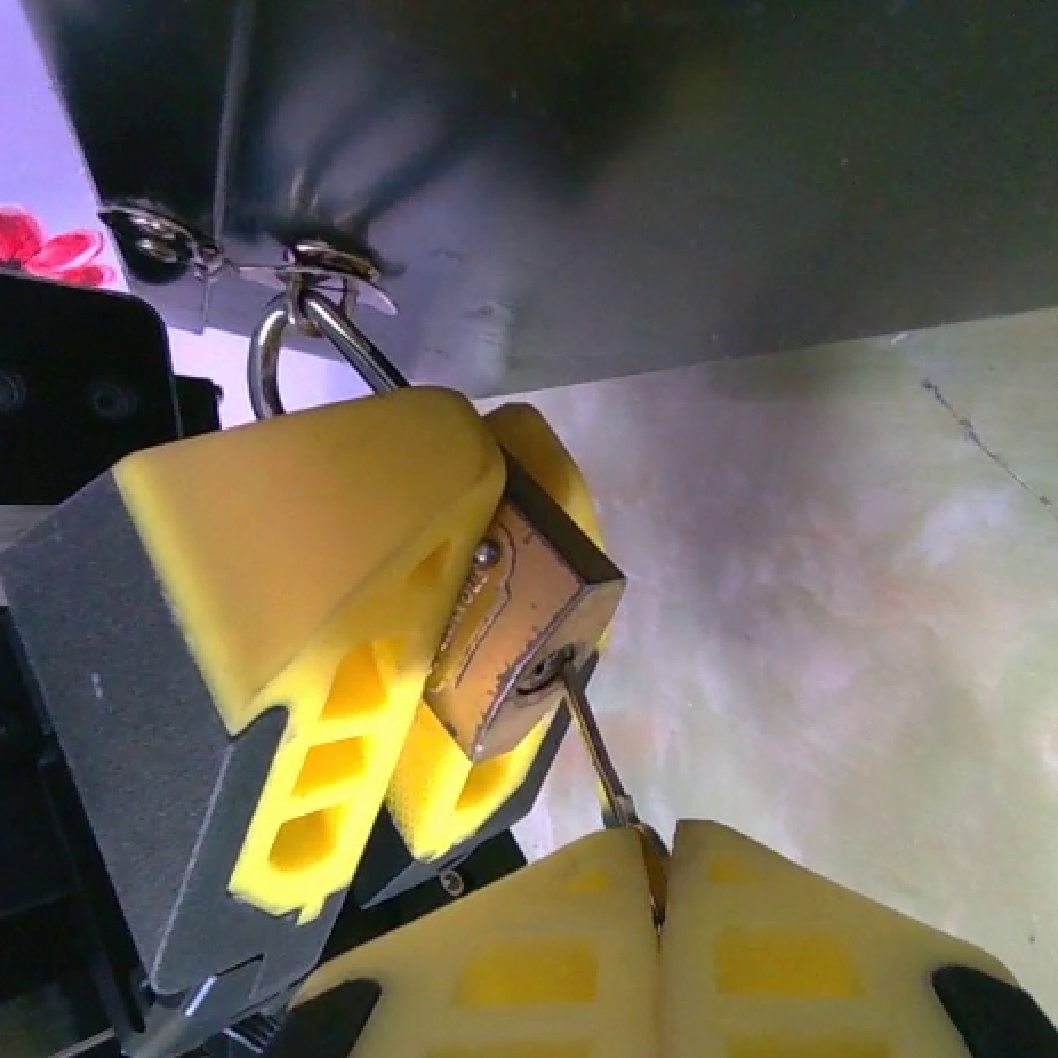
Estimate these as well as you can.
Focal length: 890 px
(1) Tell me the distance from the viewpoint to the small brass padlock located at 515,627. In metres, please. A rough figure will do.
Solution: About 0.10 metres
